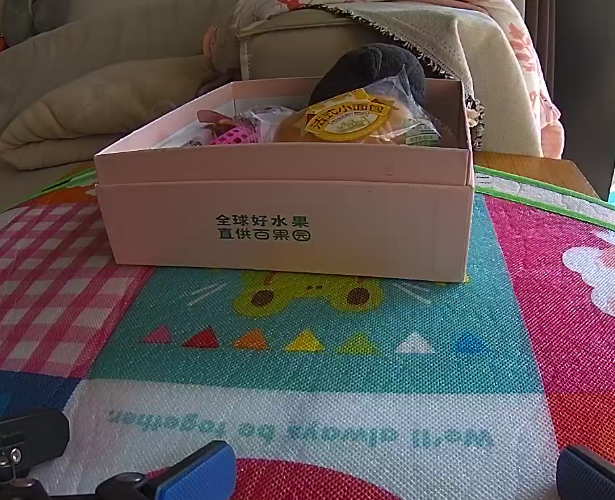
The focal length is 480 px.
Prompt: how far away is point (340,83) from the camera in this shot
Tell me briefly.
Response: The camera is separated from point (340,83) by 32.6 centimetres.

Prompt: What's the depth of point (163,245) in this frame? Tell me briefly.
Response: In this image, the depth of point (163,245) is roughly 26.4 centimetres.

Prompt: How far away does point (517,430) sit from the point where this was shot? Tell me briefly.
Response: Point (517,430) lies at roughly 14.7 centimetres from the camera.

